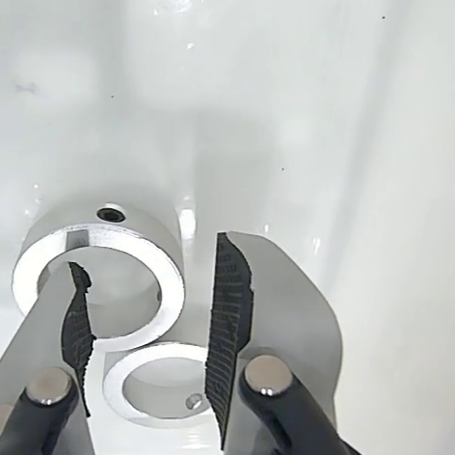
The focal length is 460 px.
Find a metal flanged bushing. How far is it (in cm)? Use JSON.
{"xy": [118, 296], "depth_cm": 15.6}
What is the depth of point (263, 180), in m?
0.13
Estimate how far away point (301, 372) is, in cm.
8.9
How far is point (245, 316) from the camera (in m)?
0.10
